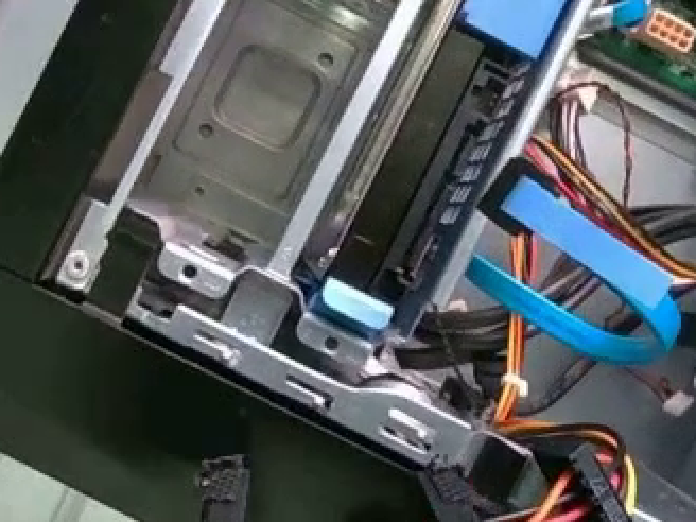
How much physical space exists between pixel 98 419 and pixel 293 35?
0.216 metres

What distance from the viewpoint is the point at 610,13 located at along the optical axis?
0.963 feet

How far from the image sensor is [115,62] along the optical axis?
0.564 ft

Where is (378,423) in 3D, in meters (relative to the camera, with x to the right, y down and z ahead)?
(0.006, 0.035, 0.188)

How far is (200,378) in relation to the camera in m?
0.179

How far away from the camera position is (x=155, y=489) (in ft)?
0.589

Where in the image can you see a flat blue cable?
(588,238)

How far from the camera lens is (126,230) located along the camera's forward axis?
17.9 centimetres

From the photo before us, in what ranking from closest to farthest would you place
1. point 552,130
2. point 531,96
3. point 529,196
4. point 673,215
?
point 529,196, point 531,96, point 673,215, point 552,130

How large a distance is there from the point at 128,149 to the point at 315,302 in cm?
5.5

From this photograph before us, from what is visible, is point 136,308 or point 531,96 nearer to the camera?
point 136,308

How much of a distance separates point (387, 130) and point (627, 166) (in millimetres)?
193

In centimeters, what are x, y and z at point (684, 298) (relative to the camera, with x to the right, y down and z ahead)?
(14.2, 1.5, 37.4)

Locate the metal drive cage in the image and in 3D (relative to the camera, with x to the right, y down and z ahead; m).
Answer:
[251, 98], at (-0.041, -0.068, 0.348)

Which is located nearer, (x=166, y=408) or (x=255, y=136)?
(x=166, y=408)

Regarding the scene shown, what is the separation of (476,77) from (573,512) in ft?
0.321

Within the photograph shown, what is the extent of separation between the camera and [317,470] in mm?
183

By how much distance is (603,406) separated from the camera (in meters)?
0.371

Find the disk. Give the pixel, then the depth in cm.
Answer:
(448, 151), 20.1 cm

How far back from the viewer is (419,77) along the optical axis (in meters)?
0.200
